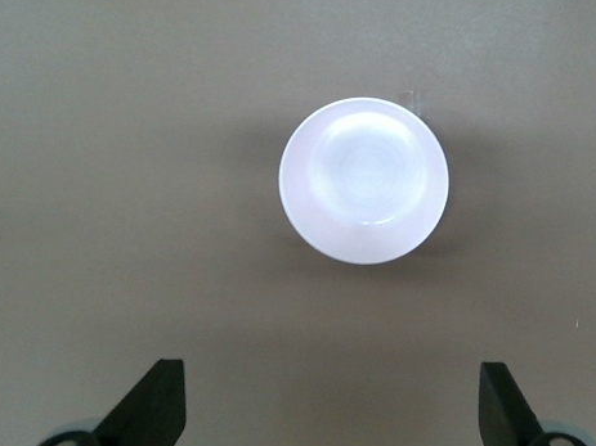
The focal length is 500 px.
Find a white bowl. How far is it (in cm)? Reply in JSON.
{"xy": [363, 170], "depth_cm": 38.9}
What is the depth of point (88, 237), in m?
0.420
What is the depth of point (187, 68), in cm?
38.6
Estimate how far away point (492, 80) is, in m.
0.373
